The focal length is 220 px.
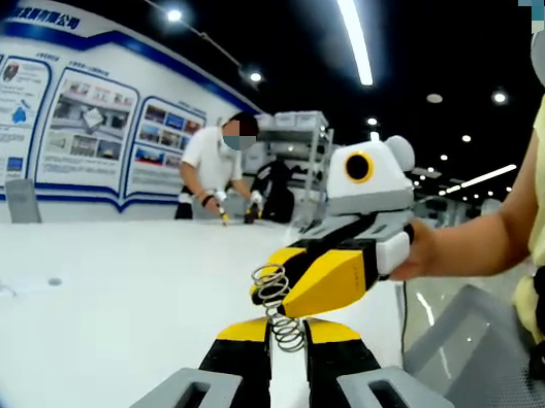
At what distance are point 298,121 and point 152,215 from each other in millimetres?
1992

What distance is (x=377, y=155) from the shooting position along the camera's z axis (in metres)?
0.169

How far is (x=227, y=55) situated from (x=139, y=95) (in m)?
1.292

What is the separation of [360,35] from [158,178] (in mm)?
2676

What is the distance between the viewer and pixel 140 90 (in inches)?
68.08

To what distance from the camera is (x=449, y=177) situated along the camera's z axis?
169.08 inches

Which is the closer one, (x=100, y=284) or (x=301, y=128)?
(x=100, y=284)

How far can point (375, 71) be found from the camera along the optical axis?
7.620ft

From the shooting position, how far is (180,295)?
39.3 centimetres

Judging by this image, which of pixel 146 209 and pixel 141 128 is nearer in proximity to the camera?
pixel 141 128

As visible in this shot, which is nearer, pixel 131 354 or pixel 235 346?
pixel 235 346

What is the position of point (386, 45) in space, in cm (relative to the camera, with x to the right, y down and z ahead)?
(125.3, -183.6, 174.7)

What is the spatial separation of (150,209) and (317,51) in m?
2.754

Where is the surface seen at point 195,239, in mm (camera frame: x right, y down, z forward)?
(-326, 147, 876)

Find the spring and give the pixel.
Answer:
(287, 332)

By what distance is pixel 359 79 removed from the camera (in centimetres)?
264.0

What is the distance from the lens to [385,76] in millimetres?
2350

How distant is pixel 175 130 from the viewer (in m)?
2.254
